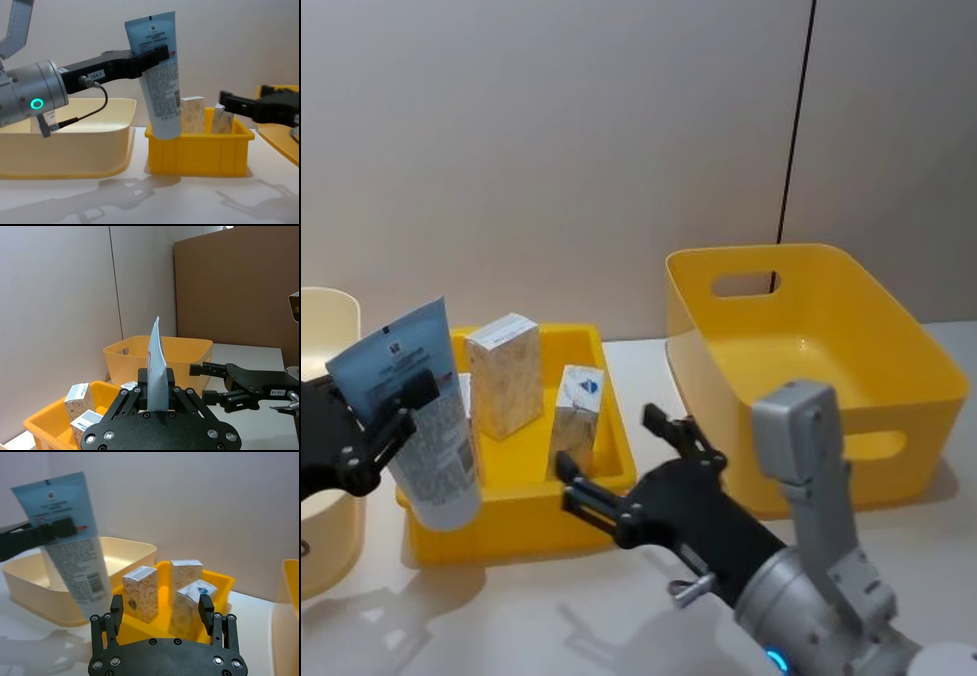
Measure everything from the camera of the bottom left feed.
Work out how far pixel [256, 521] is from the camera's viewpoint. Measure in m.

0.411 m

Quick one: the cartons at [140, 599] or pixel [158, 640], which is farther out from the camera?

the cartons at [140, 599]

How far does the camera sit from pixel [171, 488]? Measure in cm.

49.2 cm

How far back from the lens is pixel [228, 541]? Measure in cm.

45.7 cm

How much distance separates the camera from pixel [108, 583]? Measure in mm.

239 mm

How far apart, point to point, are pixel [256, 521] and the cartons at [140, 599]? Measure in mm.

317 mm

